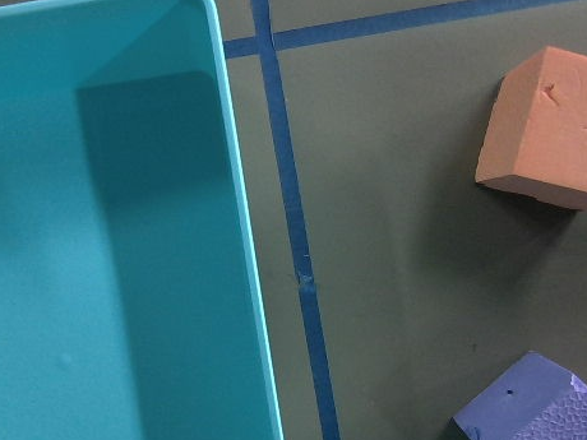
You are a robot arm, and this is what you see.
Pixel (75,36) — depth, in cm? -> About 26.0 cm
Say the depth of pixel (513,251). (in cm) -> About 34.0 cm
From this vantage point, how far off is pixel (558,337), in cm? -> About 34.1 cm
Estimate the distance between the camera and pixel (554,297). (in cm) -> About 34.1 cm
In this picture, how far from the camera is pixel (161,240), in cm? -> About 33.4 cm
what depth is pixel (130,129) at
(in cm) -> About 33.2 cm
Quick one: depth of pixel (289,374), in cm? -> About 33.7 cm
